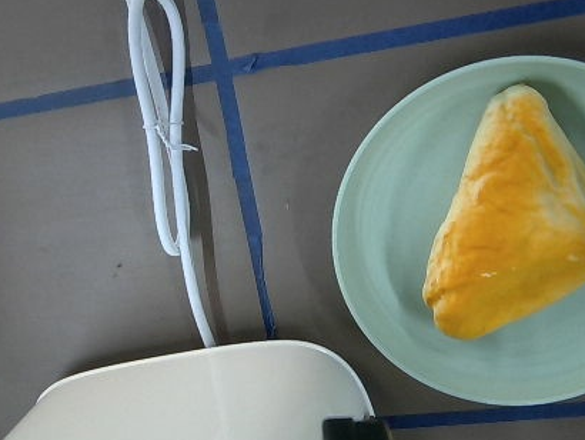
Q: depth from camera for the surface at (216, 177)
Answer in a sentence.
A: The surface at (216, 177) sits 39.8 cm from the camera.
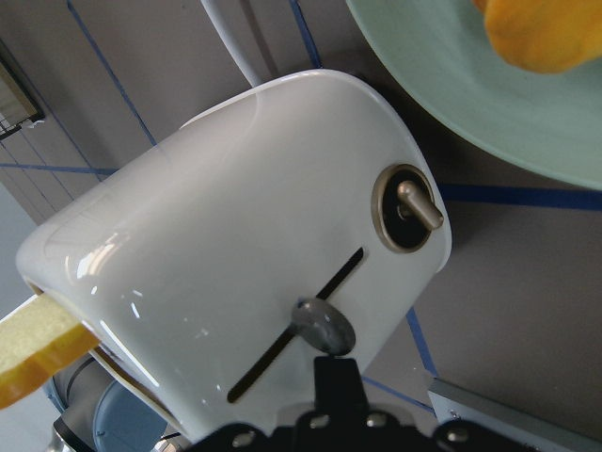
Q: depth from camera for the grey lever knob at (322, 325)
Answer in a sentence.
A: The grey lever knob at (322, 325) sits 15.8 cm from the camera.
